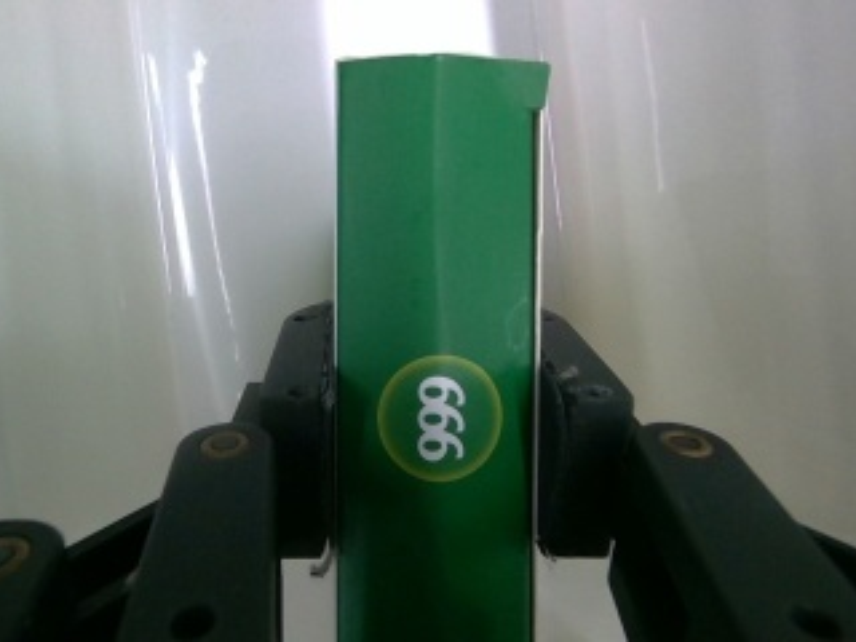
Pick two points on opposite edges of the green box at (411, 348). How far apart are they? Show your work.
True size ≈ 2.8 cm
Edge pixels: (338, 348), (536, 350)
Apparent size = √((536 - 338)² + (350 - 348)²) = 198 px
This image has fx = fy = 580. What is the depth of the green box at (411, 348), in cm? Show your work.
Depth = focal length × true size / apparent size = 580 × 2.8 / 198 = 8.2 cm
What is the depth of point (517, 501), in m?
0.083
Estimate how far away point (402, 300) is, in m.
0.081
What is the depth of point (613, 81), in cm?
21.2
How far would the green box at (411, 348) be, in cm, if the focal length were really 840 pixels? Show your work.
Depth = focal length × true size / apparent size = 840 × 2.8 / 198 = 11.9 cm
